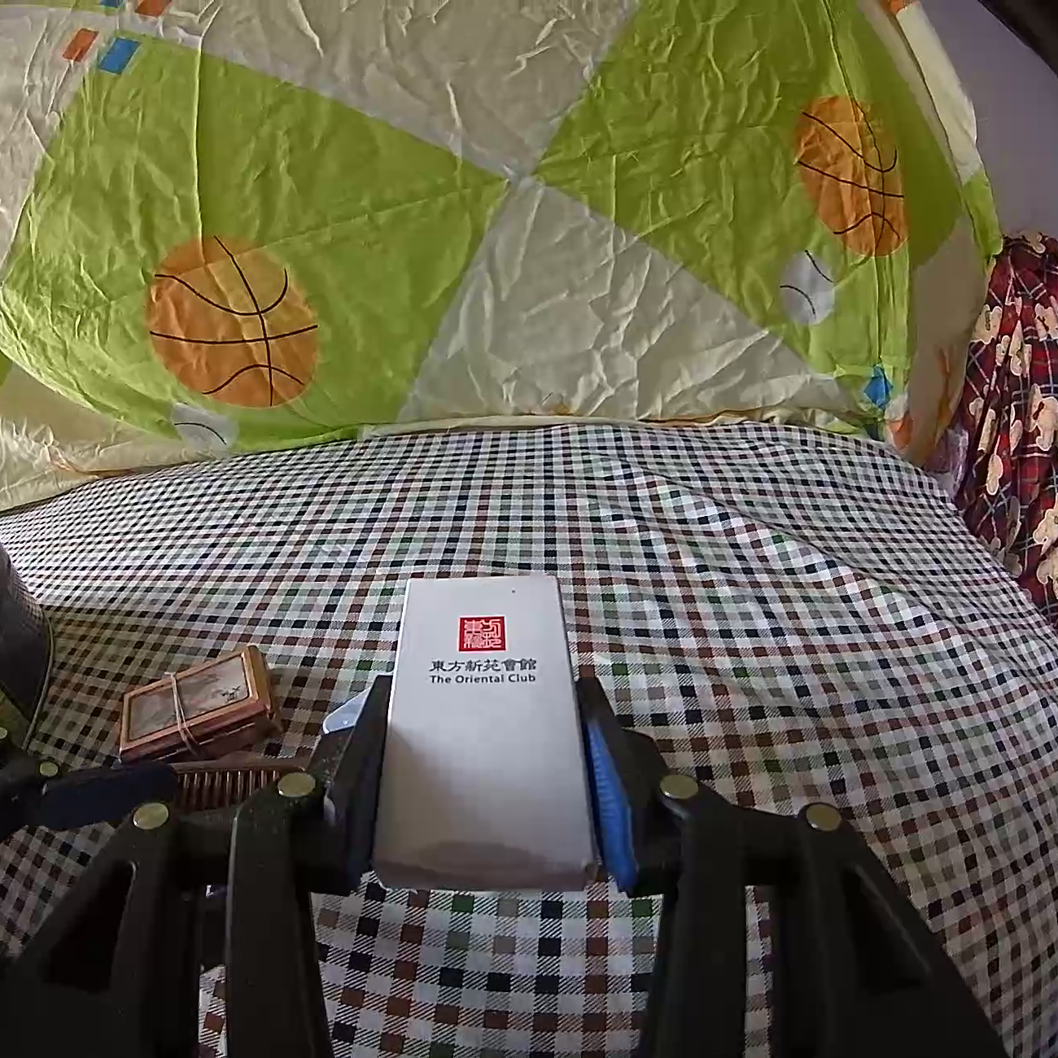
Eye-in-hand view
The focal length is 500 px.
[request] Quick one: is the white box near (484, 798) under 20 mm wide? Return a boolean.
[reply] false
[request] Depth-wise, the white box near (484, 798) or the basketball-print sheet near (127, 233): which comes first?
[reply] the white box
